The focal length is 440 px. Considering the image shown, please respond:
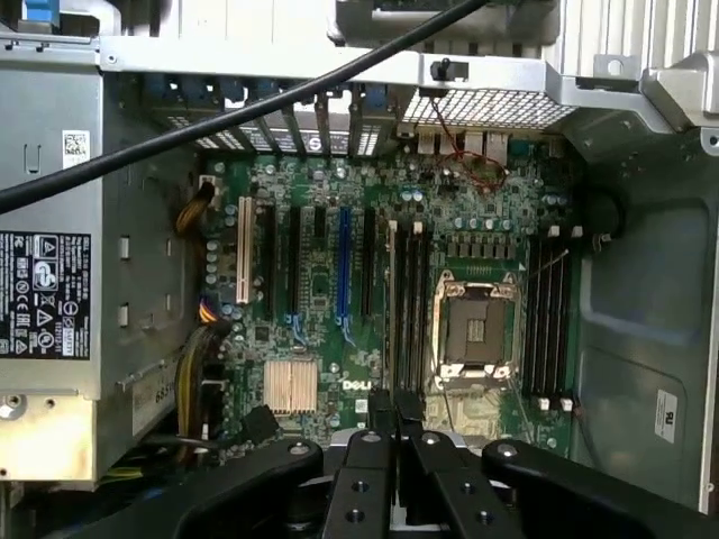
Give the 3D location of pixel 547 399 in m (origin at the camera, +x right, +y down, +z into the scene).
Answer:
(0.161, 0.106, 0.375)

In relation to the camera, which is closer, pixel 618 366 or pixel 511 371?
pixel 618 366

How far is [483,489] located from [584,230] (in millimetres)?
352

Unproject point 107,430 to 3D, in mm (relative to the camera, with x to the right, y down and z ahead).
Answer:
(-137, 85, 239)

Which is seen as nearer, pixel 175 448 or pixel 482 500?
pixel 482 500

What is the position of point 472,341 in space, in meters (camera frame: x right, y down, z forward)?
(0.098, 0.058, 0.383)

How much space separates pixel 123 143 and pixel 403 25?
26.2cm

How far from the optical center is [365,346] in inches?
14.96

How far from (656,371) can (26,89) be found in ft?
1.316

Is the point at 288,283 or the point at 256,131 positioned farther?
the point at 288,283

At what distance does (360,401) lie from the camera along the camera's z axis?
15.02 inches

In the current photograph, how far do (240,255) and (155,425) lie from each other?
139 mm

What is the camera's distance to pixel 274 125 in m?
0.287

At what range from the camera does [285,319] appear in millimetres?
366

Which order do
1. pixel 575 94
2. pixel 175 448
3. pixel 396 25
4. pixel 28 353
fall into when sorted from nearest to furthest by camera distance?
pixel 28 353
pixel 575 94
pixel 175 448
pixel 396 25

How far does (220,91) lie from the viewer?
0.821ft

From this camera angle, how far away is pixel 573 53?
15.58 inches

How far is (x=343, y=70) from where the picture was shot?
0.201m

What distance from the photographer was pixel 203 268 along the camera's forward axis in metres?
0.369

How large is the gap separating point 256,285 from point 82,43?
0.205 meters

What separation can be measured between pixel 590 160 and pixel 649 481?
8.95 inches

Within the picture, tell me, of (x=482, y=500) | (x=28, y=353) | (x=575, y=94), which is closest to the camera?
(x=482, y=500)

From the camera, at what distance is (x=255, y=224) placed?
370 mm
